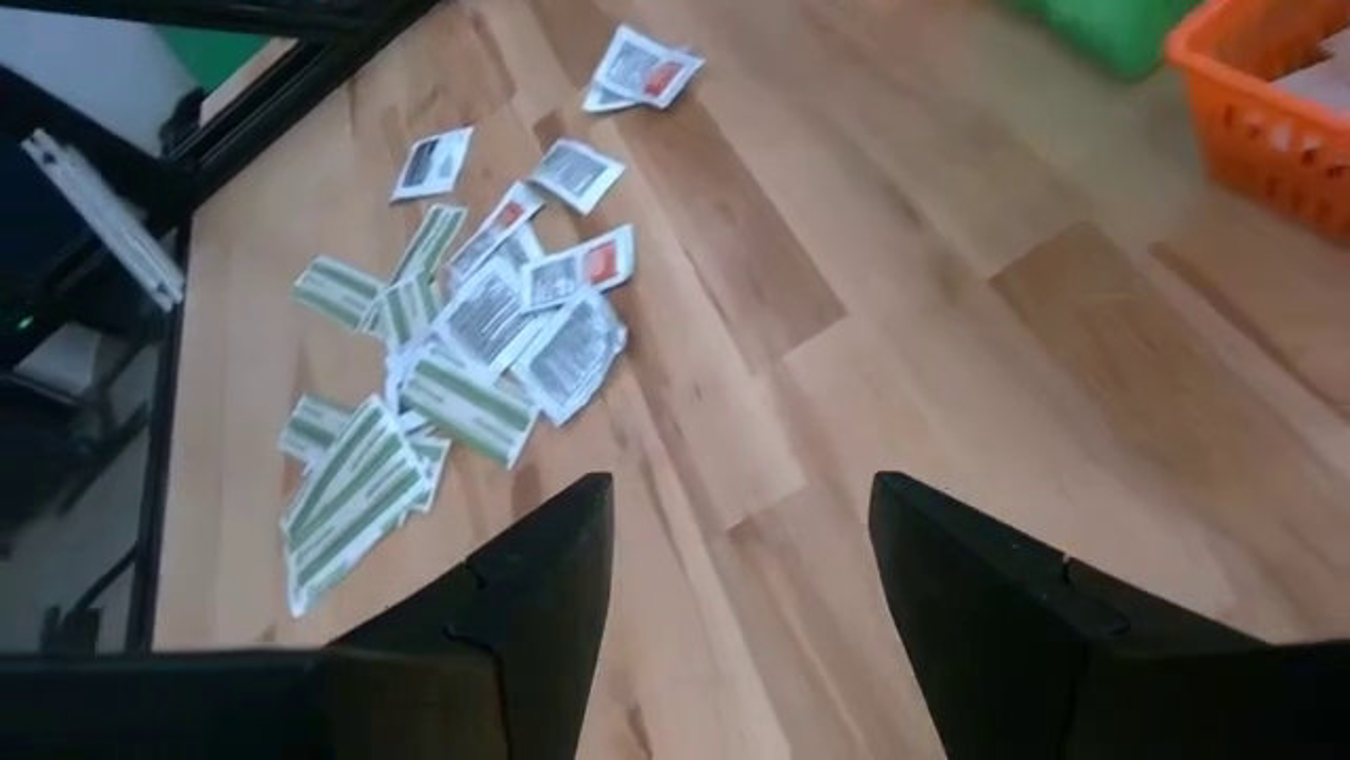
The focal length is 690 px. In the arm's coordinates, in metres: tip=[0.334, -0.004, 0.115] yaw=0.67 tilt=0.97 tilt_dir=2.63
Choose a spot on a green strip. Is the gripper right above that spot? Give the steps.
Green strip: pixel (517, 419)
Spot straight below the gripper: (924, 617)
Gap right in the picture ~ -0.162 m
Gap up in the picture ~ 0.099 m
Picture right, in the arm's axes = (cos(yaw), sin(yaw)) = (cos(0.67), sin(0.67)) = (0.784, 0.621)
Picture up, in the arm's axes = (-sin(yaw), cos(yaw)) = (-0.621, 0.784)
Move = gap right * picture right + gap up * picture up = -0.162 * (0.784, 0.621) + 0.099 * (-0.621, 0.784) = (-0.188, -0.023) m
Target = tip + move = (0.334, -0.004) + (-0.188, -0.023) = (0.146, -0.027) m
Distance to move = sqrt((-0.188)**2 + (-0.023)**2) = 0.189 m
Lined up (within 0.02 m)? 0.189 >= 0.02, so no
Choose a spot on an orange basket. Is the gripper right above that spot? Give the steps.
Orange basket: pixel (1273, 138)
Spot straight below the gripper: (924, 617)
Gap right in the picture ~ 0.114 m
Gap up in the picture ~ 0.104 m
Picture right, in the arm's axes = (cos(yaw), sin(yaw)) = (cos(0.67), sin(0.67)) = (0.784, 0.621)
Picture up, in the arm's axes = (-sin(yaw), cos(yaw)) = (-0.621, 0.784)
Move = gap right * picture right + gap up * picture up = 0.114 * (0.784, 0.621) + 0.104 * (-0.621, 0.784) = (0.025, 0.152) m
Target = tip + move = (0.334, -0.004) + (0.025, 0.152) = (0.359, 0.148) m
Distance to move = sqrt(0.025**2 + 0.152**2) = 0.154 m
Lined up (within 0.02 m)? 0.154 >= 0.02, so no
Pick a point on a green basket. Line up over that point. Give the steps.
Green basket: pixel (1119, 30)
Spot straight below the gripper: (924, 617)
Gap right in the picture ~ 0.098 m
Gap up in the picture ~ 0.169 m
Picture right, in the arm's axes = (cos(yaw), sin(yaw)) = (cos(0.67), sin(0.67)) = (0.784, 0.621)
Picture up, in the arm's axes = (-sin(yaw), cos(yaw)) = (-0.621, 0.784)
Move = gap right * picture right + gap up * picture up = 0.098 * (0.784, 0.621) + 0.169 * (-0.621, 0.784) = (-0.028, 0.193) m
Target = tip + move = (0.334, -0.004) + (-0.028, 0.193) = (0.306, 0.189) m
Distance to move = sqrt((-0.028)**2 + 0.193**2) = 0.195 m
Lined up already (within 0.02 m)? 0.195 >= 0.02, so no
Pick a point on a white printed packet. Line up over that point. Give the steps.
White printed packet: pixel (579, 172)
Spot straight below the gripper: (924, 617)
Gap right in the picture ~ -0.134 m
Gap up in the picture ~ 0.233 m
Picture right, in the arm's axes = (cos(yaw), sin(yaw)) = (cos(0.67), sin(0.67)) = (0.784, 0.621)
Picture up, in the arm's axes = (-sin(yaw), cos(yaw)) = (-0.621, 0.784)
Move = gap right * picture right + gap up * picture up = -0.134 * (0.784, 0.621) + 0.233 * (-0.621, 0.784) = (-0.250, 0.099) m
Target = tip + move = (0.334, -0.004) + (-0.250, 0.099) = (0.084, 0.095) m
Distance to move = sqrt((-0.250)**2 + 0.099**2) = 0.269 m
Lined up already (within 0.02 m)? 0.269 >= 0.02, so no
